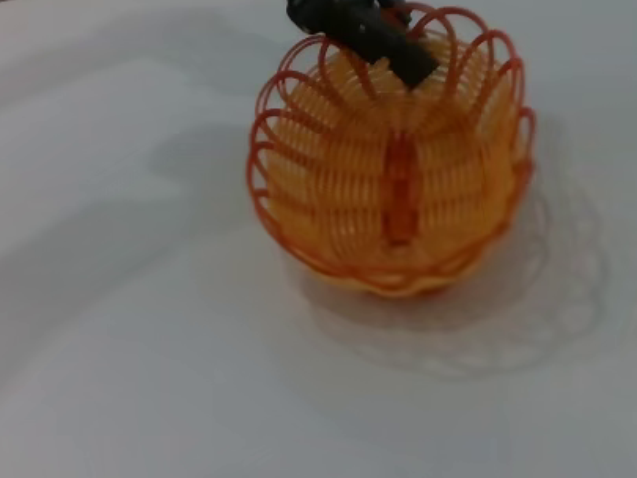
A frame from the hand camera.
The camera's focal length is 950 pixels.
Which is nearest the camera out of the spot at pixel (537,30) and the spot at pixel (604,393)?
The spot at pixel (604,393).

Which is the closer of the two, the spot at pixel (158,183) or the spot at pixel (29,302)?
The spot at pixel (29,302).

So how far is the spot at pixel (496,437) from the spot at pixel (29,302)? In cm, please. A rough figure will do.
22 cm.

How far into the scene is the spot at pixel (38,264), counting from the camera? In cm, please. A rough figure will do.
47 cm.

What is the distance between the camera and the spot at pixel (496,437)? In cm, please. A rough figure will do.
35 cm.

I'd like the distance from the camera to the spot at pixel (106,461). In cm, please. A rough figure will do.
36 cm.

